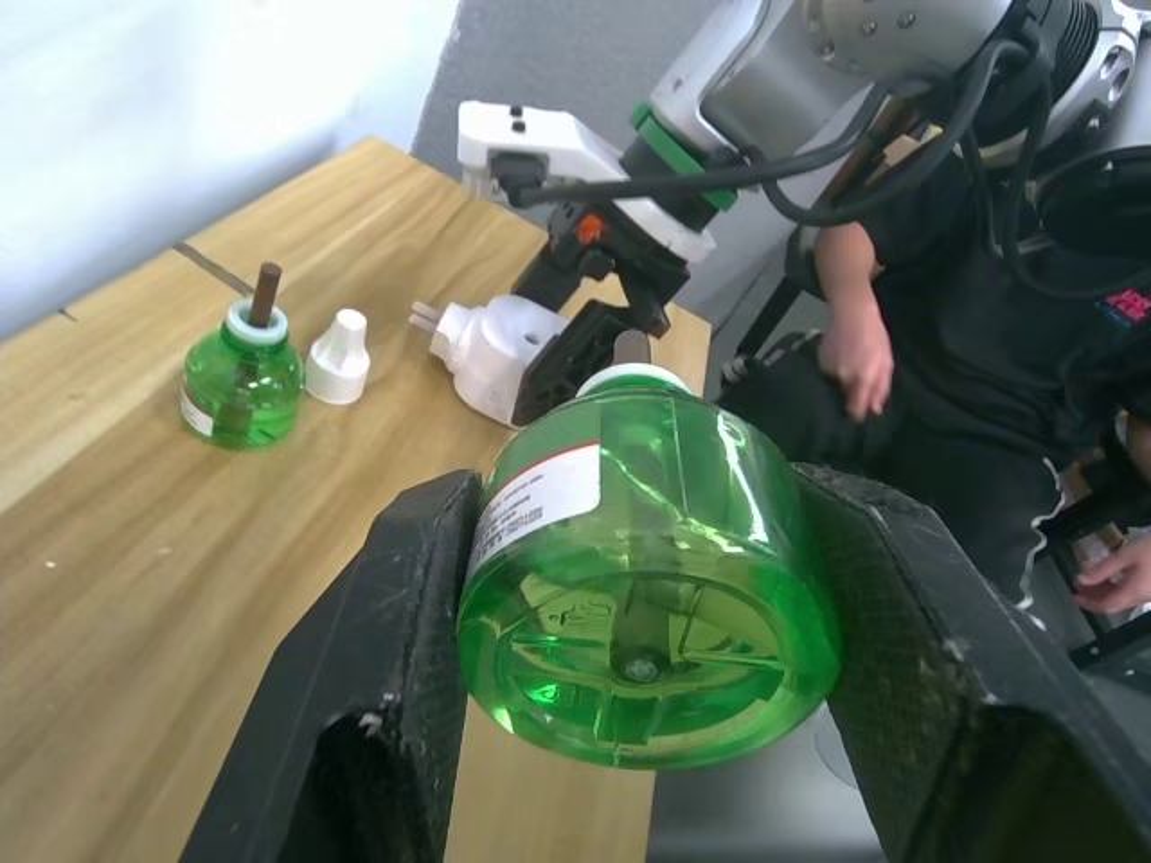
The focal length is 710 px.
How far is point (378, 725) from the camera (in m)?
0.06
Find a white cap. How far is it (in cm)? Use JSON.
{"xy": [337, 358], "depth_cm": 29.4}
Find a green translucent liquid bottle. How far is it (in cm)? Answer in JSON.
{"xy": [650, 621], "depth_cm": 7.5}
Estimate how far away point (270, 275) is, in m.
0.24
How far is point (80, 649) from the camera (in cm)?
20.9
